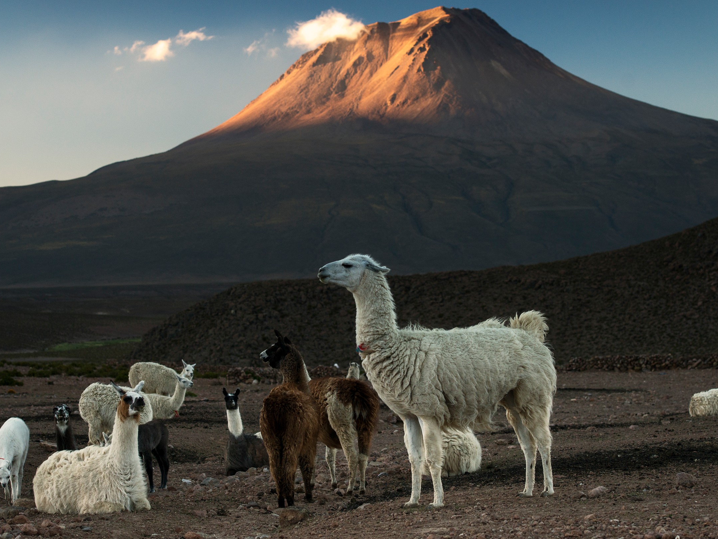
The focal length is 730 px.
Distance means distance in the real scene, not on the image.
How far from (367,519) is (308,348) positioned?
1184 inches

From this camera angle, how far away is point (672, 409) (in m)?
16.6

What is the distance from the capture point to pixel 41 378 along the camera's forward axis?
3040cm

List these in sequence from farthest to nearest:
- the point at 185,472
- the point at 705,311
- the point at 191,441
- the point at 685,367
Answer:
1. the point at 705,311
2. the point at 685,367
3. the point at 191,441
4. the point at 185,472

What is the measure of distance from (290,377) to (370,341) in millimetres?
2071

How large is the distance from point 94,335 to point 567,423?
63051mm

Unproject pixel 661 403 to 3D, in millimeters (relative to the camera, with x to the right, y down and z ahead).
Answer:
(7655, 3377, 18589)

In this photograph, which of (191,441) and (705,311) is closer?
(191,441)

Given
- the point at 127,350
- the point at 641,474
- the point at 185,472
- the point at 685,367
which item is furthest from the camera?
the point at 127,350

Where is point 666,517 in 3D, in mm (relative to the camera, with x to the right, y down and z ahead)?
(2555, 2061, 6125)

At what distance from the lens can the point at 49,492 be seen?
8450 millimetres

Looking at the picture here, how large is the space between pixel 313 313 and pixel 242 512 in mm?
31375

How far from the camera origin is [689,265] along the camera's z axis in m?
39.3

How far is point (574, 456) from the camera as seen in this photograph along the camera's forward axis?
10.4 meters

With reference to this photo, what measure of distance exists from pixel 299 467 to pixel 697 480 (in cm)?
559

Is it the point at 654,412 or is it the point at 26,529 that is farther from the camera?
the point at 654,412

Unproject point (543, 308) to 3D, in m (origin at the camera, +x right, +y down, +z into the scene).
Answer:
(9.79, 2.05, 38.81)

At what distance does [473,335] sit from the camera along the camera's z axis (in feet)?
27.2

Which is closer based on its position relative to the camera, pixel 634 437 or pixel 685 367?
pixel 634 437

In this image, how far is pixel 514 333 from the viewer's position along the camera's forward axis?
8626 millimetres

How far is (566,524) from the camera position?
20.2 ft

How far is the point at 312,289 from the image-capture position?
140ft

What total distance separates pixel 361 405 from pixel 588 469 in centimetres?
297
